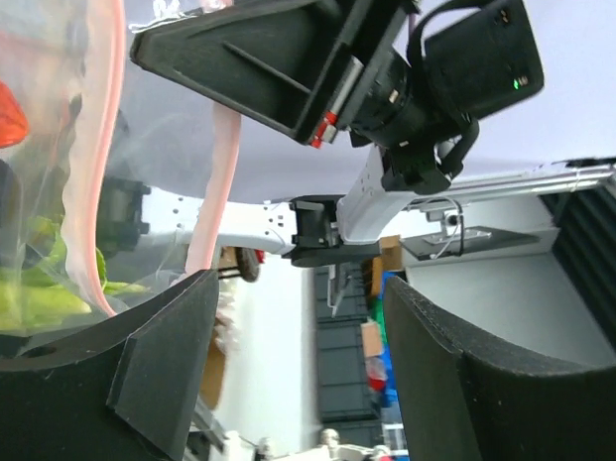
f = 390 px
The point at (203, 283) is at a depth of 130 mm.
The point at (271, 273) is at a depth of 3049 mm.
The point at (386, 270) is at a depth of 3016 mm.
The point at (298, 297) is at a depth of 2820 mm.
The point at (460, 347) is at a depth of 78 mm.
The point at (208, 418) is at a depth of 878 mm.
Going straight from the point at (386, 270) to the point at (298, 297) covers 732 mm.
